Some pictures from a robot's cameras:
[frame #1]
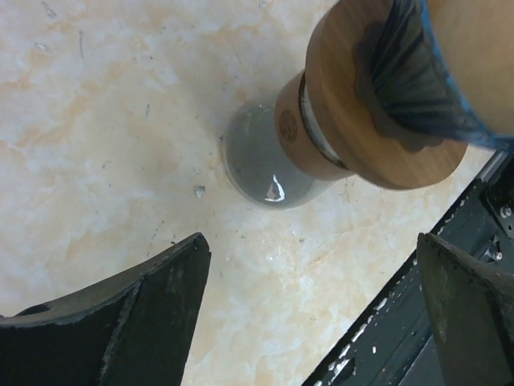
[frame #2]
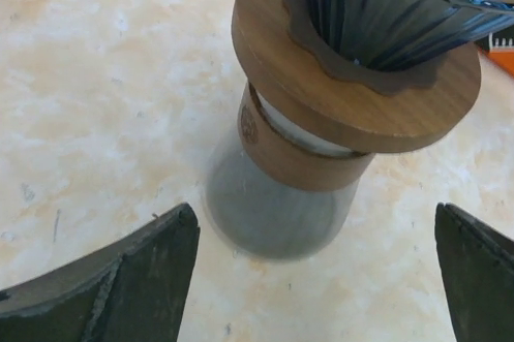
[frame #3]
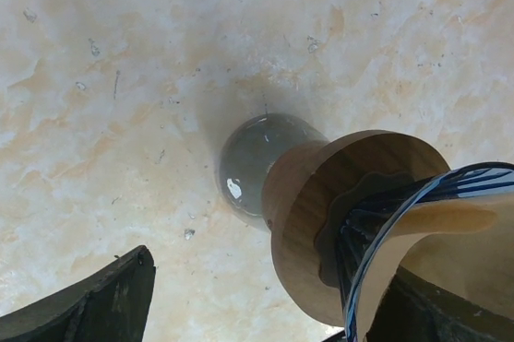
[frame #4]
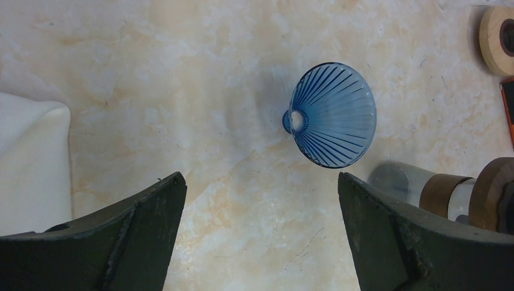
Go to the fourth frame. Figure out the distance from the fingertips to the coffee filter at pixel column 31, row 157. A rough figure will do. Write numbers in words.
Nineteen centimetres
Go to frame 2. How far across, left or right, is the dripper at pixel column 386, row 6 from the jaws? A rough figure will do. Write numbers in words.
Two centimetres right
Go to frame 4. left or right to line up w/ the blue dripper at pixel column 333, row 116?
Right
